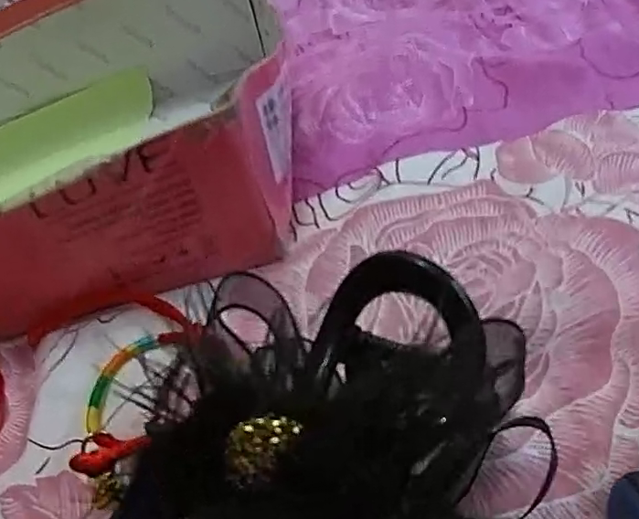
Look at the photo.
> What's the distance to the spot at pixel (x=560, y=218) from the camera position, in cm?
Roughly 14.8 cm
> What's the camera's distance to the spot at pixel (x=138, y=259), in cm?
Roughly 16.0 cm
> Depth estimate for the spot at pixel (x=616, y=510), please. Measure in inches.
Roughly 3.2 in
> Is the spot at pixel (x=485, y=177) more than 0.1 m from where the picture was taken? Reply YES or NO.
YES
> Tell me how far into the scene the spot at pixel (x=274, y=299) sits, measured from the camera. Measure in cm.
Roughly 15.4 cm
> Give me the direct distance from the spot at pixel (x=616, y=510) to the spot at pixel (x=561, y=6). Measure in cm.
Roughly 29.7 cm
